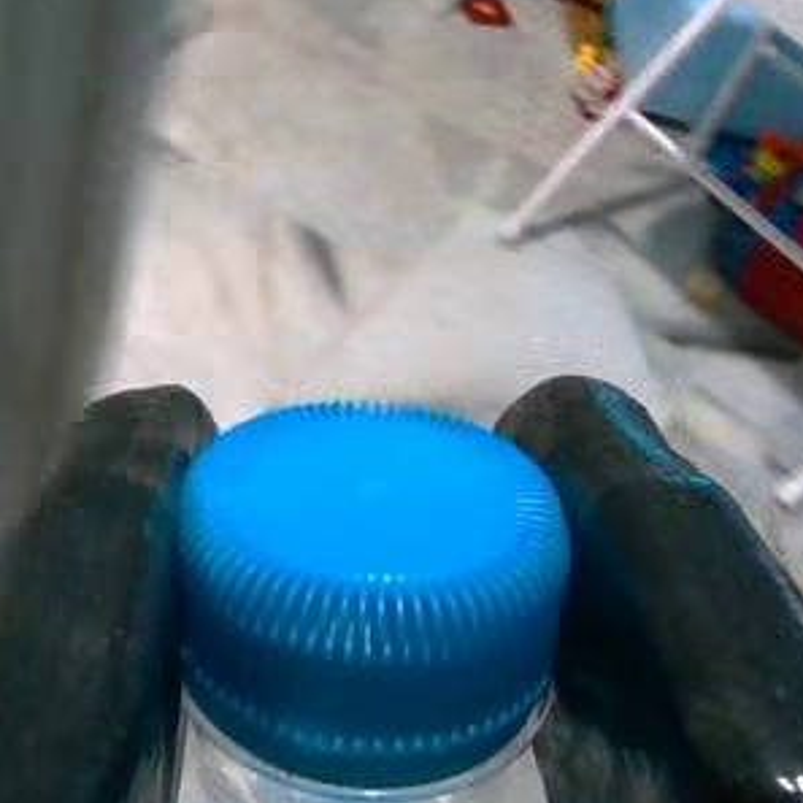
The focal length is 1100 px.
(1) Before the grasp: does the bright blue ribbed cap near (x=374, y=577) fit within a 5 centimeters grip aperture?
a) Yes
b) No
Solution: a
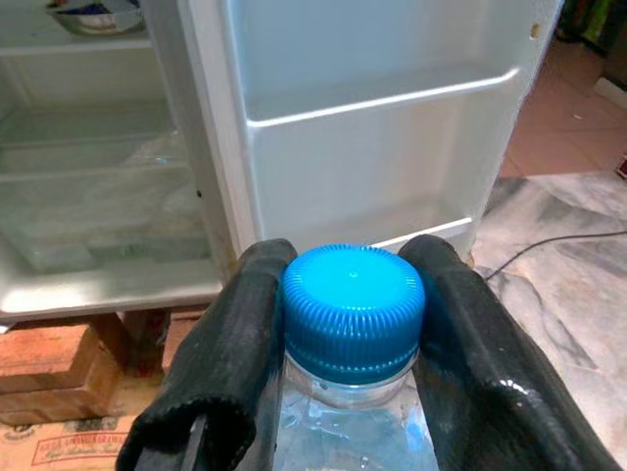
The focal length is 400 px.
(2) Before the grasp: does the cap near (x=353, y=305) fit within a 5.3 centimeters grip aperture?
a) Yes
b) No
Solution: a
